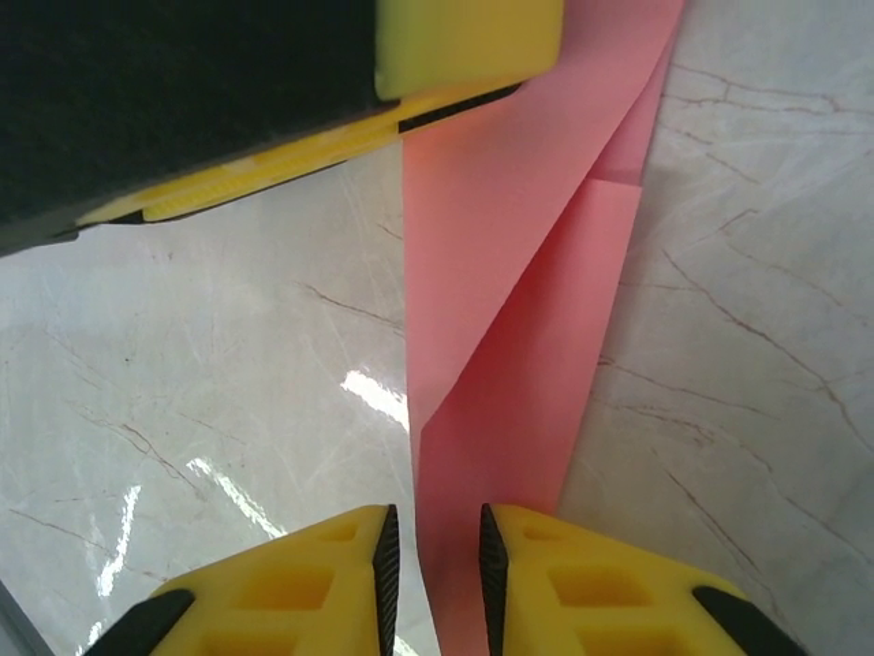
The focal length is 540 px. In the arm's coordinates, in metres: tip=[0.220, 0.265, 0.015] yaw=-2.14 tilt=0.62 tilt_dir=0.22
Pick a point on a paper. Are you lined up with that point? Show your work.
Paper: pixel (523, 192)
Where the gripper would land, going straight down: (457, 517)
Offset right in the image ≈ 0.014 m
Offset up in the image ≈ 0.058 m
Image right, in the arm's axes = (cos(yaw), sin(yaw)) = (cos(-2.14), sin(-2.14)) = (-0.539, -0.842)
Image up, in the arm's axes = (-sin(yaw), cos(yaw)) = (0.842, -0.539)
Move = offset right × image right + offset up × image up = 0.014 × (-0.539, -0.842) + 0.058 × (0.842, -0.539) = (0.041, -0.043) m
Goal = tip + move = (0.220, 0.265) + (0.041, -0.043) = (0.261, 0.222) m
Distance to move = √(0.041² + (-0.043)²) = 0.059 m
Lined up (within 0.02 m)? 0.059 ≥ 0.02, so no
